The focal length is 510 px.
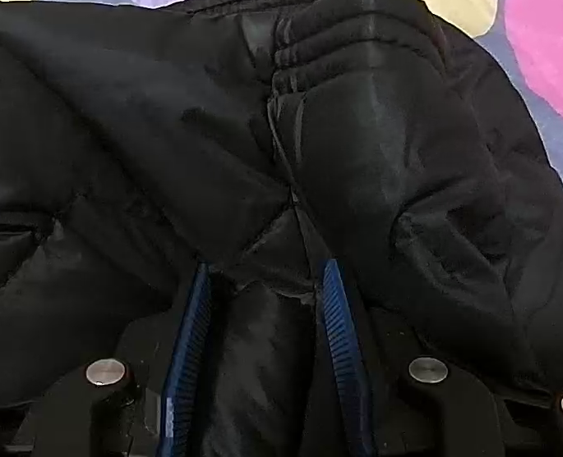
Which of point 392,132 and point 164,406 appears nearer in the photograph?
point 164,406

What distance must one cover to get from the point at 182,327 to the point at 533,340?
0.227ft

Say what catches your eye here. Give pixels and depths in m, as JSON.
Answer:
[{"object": "ribbed cuff", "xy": [316, 45], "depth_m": 0.114}]

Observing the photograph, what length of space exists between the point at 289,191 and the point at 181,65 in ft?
0.133

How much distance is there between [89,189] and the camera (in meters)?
0.112

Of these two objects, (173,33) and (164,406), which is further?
(173,33)

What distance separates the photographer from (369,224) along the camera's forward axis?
0.339 ft

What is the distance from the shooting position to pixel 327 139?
0.356 feet

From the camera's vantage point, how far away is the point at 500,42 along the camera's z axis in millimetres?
181

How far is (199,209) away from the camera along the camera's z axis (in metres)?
0.118

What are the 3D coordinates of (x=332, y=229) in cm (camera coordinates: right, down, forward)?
(1.1, 0.0, 11.1)

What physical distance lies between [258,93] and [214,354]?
6.3 cm

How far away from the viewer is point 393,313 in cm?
9.6

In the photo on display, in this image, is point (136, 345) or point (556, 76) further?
point (556, 76)

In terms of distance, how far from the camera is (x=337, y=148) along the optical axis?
4.20 inches

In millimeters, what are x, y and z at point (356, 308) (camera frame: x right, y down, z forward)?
(14, 15, 94)

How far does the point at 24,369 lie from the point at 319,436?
0.059 m

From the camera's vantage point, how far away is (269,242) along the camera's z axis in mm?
119
